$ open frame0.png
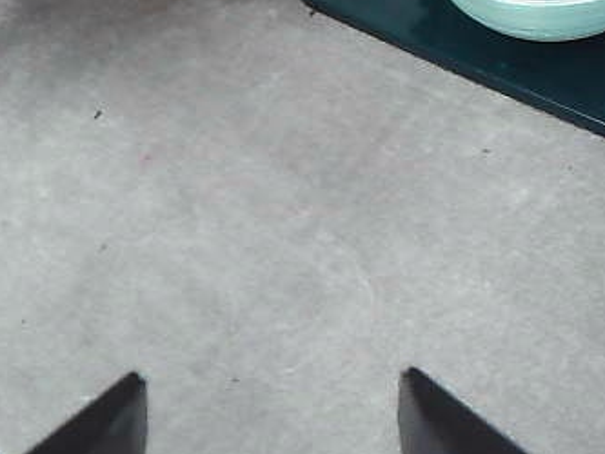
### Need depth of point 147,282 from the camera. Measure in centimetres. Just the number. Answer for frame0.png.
37.1

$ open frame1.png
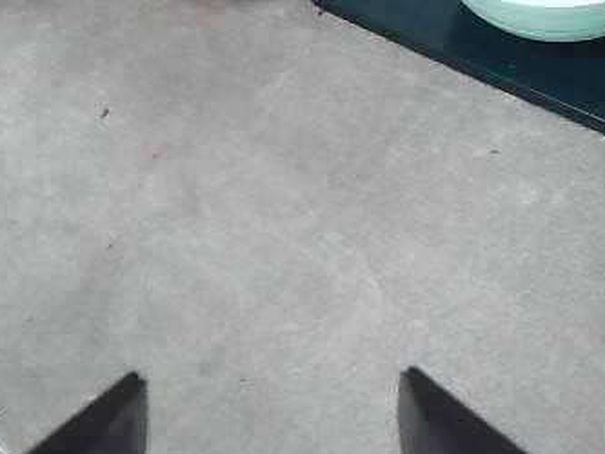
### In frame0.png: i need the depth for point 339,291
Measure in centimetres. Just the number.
34.5

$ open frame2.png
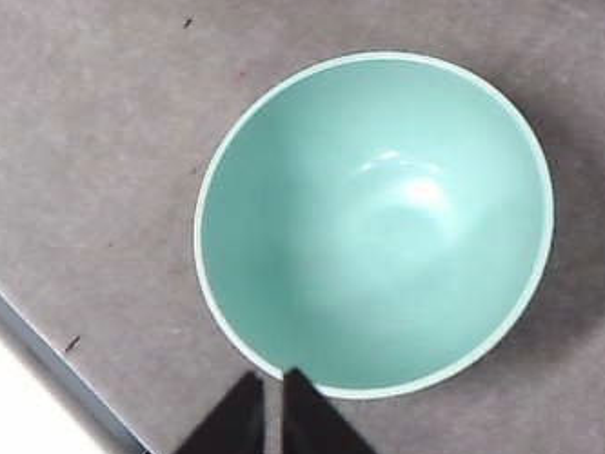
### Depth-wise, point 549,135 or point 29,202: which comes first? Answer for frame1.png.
point 549,135

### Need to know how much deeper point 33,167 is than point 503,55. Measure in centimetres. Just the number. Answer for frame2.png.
5.5

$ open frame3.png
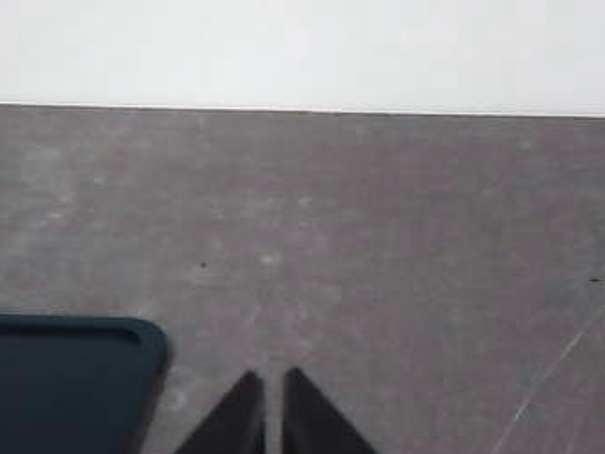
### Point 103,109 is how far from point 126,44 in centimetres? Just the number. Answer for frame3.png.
6.5

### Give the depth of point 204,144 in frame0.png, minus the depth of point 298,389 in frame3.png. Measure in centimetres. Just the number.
27.9

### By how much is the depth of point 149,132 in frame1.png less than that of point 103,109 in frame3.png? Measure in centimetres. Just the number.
32.9

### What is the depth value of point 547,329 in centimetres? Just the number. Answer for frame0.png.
31.7

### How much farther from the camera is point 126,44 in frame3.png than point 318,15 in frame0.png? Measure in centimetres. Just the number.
30.6

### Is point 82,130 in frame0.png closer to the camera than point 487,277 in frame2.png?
No

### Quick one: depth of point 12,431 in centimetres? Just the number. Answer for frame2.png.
34.9

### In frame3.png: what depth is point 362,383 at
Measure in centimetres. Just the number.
38.7

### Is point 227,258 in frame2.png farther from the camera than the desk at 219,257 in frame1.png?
No

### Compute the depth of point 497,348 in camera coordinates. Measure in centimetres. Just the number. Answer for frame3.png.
41.4

